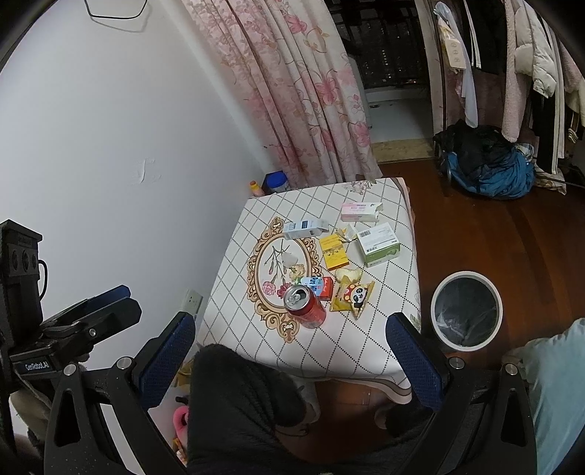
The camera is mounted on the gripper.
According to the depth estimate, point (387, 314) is 42.7 cm from the camera.
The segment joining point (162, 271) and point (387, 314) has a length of 78.0 cm.
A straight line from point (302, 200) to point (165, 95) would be 81.5 cm long.
